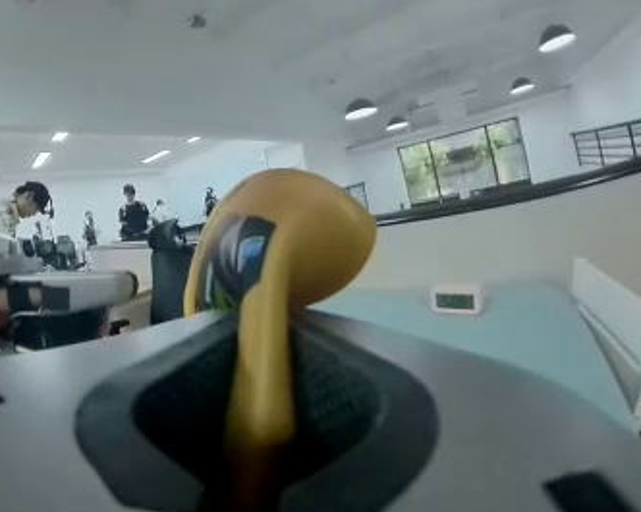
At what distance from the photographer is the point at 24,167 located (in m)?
3.68

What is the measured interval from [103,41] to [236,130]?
2220 millimetres

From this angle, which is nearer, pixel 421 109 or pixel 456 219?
pixel 456 219

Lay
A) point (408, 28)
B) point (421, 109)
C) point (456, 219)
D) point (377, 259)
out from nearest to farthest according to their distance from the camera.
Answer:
point (456, 219)
point (377, 259)
point (408, 28)
point (421, 109)

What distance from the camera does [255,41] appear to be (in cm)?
344.4

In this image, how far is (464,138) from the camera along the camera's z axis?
19.846 ft

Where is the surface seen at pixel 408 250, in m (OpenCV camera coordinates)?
(0.303, -0.013, 1.030)

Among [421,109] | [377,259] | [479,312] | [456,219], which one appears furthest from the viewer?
[421,109]

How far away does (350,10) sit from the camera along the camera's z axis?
10.537 ft

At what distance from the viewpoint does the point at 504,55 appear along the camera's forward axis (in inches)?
194.54

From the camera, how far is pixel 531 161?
571.9 cm

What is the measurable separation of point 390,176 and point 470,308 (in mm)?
6302

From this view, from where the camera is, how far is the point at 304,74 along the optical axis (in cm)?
469.2

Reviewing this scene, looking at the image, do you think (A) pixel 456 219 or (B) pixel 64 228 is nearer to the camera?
(A) pixel 456 219

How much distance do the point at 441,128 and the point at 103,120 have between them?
6.43 metres

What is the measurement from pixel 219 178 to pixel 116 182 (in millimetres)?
2138

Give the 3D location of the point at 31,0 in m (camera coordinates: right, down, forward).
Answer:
(-2.578, -2.088, 1.096)

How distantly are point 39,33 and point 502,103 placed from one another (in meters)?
8.05

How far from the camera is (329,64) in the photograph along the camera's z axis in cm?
454.6

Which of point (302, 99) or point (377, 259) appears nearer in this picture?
point (377, 259)

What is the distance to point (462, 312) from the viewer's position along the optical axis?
0.81 metres

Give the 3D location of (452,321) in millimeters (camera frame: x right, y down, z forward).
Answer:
(353, 186, 802)

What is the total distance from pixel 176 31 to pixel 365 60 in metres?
3.58
